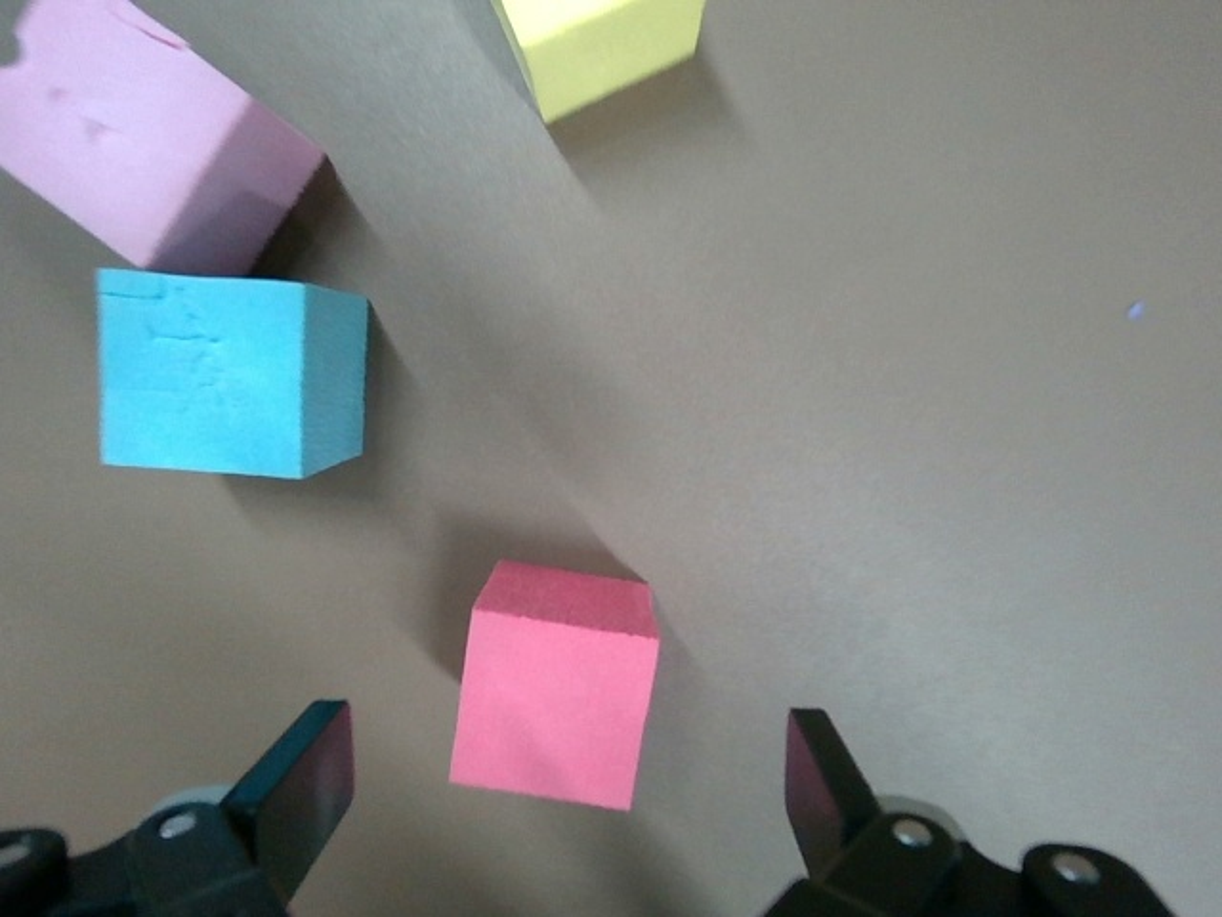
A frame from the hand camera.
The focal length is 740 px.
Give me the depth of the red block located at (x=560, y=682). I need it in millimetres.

It's 232 mm away.

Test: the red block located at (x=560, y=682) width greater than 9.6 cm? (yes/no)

No

